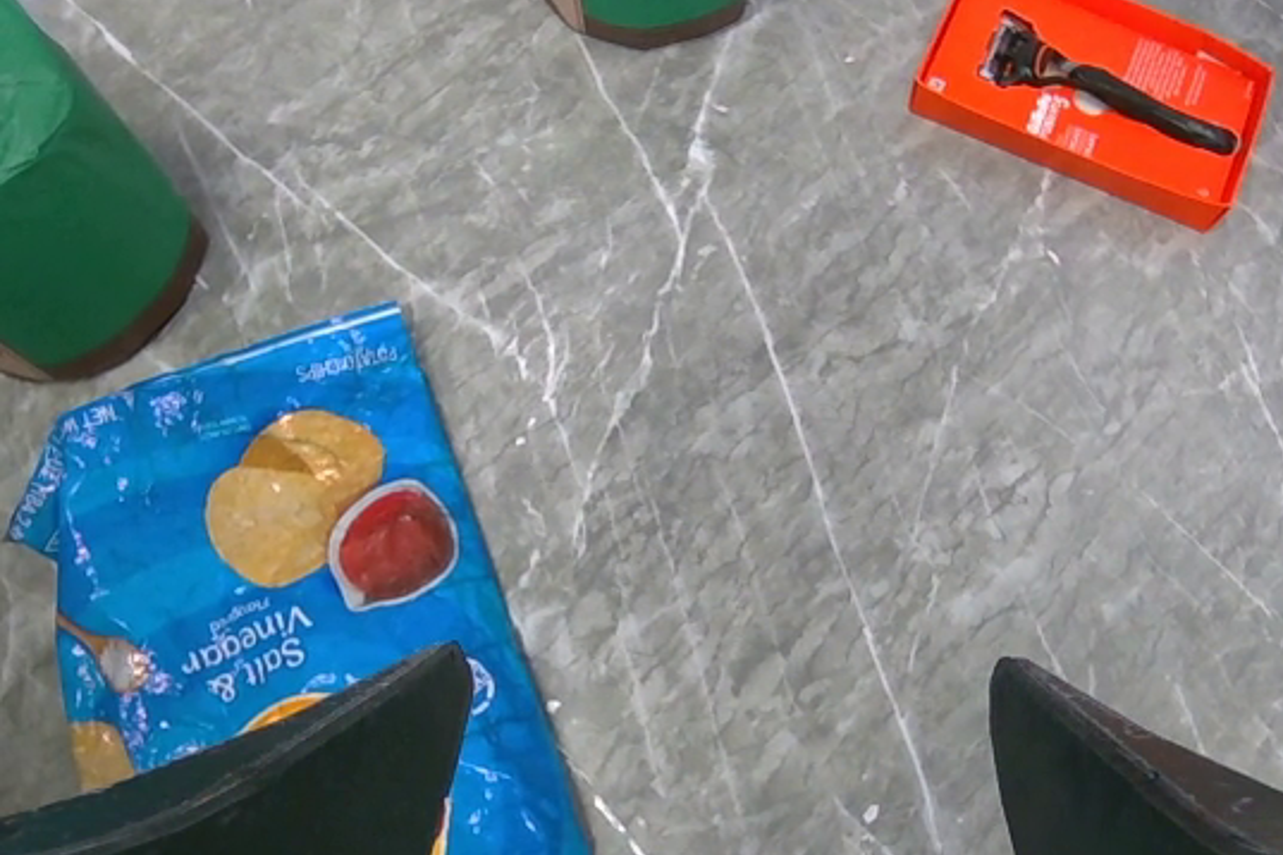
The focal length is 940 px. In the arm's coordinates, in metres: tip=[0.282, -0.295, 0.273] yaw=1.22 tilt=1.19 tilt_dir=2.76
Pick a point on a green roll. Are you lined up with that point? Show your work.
Green roll: at (103, 247)
Spot straight below the gripper: (691, 790)
Gap right in the image ~ -0.247 m
Gap up in the image ~ 0.203 m
Image right, in the arm's axes = (cos(yaw), sin(yaw)) = (cos(1.22), sin(1.22)) = (0.344, 0.939)
Image up, in the arm's axes = (-sin(yaw), cos(yaw)) = (-0.939, 0.344)
Move = gap right * image right + gap up * image up = -0.247 * (0.344, 0.939) + 0.203 * (-0.939, 0.344) = (-0.276, -0.162) m
New position = tip + move = (0.282, -0.295) + (-0.276, -0.162) = (0.006, -0.457) m
Distance to move = sqrt((-0.276)**2 + (-0.162)**2) = 0.320 m
Lined up (within 0.02 m)? 0.320 >= 0.02, so no
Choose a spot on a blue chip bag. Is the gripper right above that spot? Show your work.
Blue chip bag: at (252, 517)
Spot straight below the gripper: (691, 790)
Gap right in the image ~ -0.187 m
Gap up in the image ~ 0.105 m
Image right, in the arm's axes = (cos(yaw), sin(yaw)) = (cos(1.22), sin(1.22)) = (0.344, 0.939)
Image up, in the arm's axes = (-sin(yaw), cos(yaw)) = (-0.939, 0.344)
Move = gap right * image right + gap up * image up = -0.187 * (0.344, 0.939) + 0.105 * (-0.939, 0.344) = (-0.163, -0.139) m
New position = tip + move = (0.282, -0.295) + (-0.163, -0.139) = (0.119, -0.434) m
Distance to move = sqrt((-0.163)**2 + (-0.139)**2) = 0.214 m
Lined up (within 0.02 m)? 0.214 >= 0.02, so no
